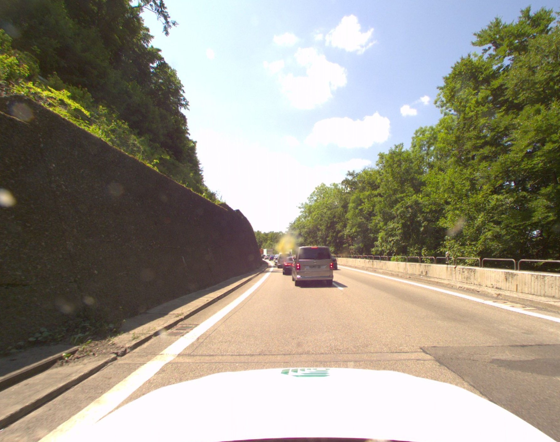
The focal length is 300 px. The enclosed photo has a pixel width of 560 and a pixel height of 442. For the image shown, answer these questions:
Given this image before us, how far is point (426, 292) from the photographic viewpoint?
1122 cm

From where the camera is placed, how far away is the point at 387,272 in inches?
838

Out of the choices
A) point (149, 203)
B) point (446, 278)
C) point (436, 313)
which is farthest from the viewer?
point (446, 278)

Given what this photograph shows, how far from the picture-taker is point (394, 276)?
18.3 metres

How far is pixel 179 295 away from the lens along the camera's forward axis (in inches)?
394

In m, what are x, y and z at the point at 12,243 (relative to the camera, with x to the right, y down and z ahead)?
(-3.96, 0.36, 4.82)

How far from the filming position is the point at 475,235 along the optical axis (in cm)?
2101

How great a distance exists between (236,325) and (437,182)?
26904mm

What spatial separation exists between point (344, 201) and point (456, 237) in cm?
3175

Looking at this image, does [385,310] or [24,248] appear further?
[385,310]

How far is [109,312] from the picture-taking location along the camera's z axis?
5912mm

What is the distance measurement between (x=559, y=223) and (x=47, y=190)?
21.8 meters

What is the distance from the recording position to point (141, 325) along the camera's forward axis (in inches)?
248

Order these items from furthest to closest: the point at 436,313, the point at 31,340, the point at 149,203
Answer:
the point at 149,203 > the point at 436,313 > the point at 31,340

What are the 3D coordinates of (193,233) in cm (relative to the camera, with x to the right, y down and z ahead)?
(-381, 59, 1399)

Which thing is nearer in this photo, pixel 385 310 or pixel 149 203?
pixel 385 310

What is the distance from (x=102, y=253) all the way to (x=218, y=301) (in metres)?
4.15

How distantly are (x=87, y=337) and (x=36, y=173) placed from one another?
10.3 feet

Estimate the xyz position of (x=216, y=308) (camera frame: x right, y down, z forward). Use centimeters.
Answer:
(-183, 254, 878)

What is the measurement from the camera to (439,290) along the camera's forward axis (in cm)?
1153

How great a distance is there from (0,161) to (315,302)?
7.76 metres

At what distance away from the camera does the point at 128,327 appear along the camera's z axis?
6.07 m

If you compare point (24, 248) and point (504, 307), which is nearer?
point (24, 248)
